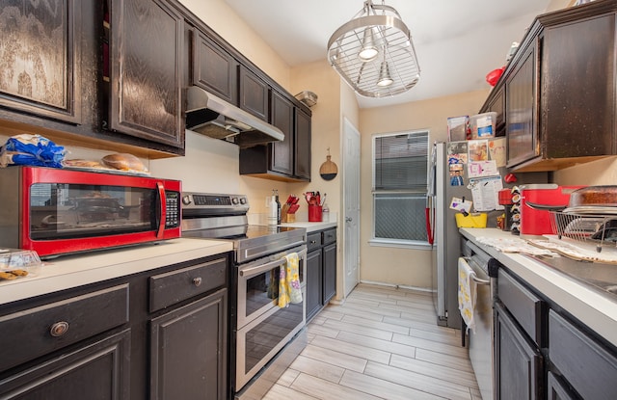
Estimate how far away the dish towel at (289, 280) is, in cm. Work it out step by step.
Edge pixels: (286, 254), (290, 303)
True size: about 33.5 cm
Size in the image = sqrt((290 - 286)^2 + (303 - 254)^2) = 49 px
Focal length: about 250 px
Depth = focal length * true size / size in the image = 250 * 33.5 / 49 = 170.9 cm
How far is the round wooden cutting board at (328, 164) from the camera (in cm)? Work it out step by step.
Edge pixels: (329, 147), (328, 181)
True size: about 38.8 cm
Size in the image = sqrt((329 - 328)^2 + (181 - 147)^2) = 34 px
Depth = focal length * true size / size in the image = 250 * 38.8 / 34 = 285.3 cm
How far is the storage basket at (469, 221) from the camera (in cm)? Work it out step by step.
Edge pixels: (455, 220), (487, 220)
True size: about 27.4 cm
Size in the image = 487 - 455 = 32 px
Depth = focal length * true size / size in the image = 250 * 27.4 / 32 = 214.1 cm
